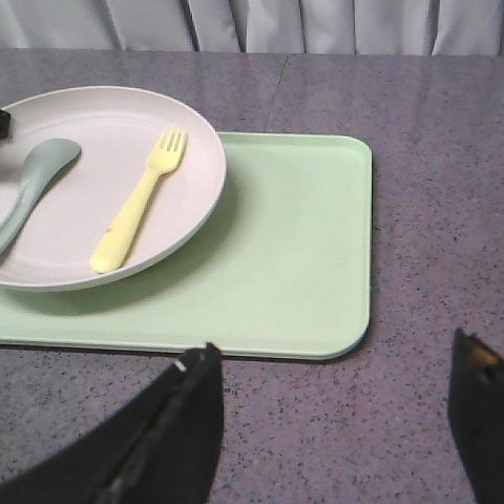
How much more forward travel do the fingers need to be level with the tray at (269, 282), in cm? roughly 25.6 centimeters
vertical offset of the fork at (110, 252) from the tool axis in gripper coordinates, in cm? down 8.3 centimeters
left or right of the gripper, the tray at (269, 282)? left
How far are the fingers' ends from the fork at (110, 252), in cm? roughly 34.1 centimeters
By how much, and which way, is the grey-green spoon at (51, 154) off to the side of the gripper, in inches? left 9.7 inches
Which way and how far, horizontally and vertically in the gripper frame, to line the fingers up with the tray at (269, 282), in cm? left 4.6 centimeters and down 9.6 centimeters
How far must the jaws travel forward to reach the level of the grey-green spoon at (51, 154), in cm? roughly 36.1 centimeters
